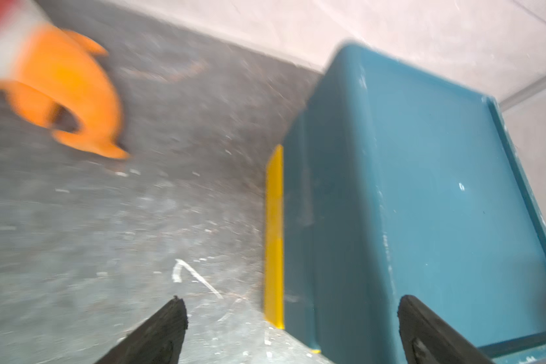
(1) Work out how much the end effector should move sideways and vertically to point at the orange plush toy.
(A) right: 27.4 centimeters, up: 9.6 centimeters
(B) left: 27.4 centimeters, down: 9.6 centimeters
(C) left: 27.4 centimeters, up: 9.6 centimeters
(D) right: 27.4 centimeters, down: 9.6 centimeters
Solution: (C) left: 27.4 centimeters, up: 9.6 centimeters
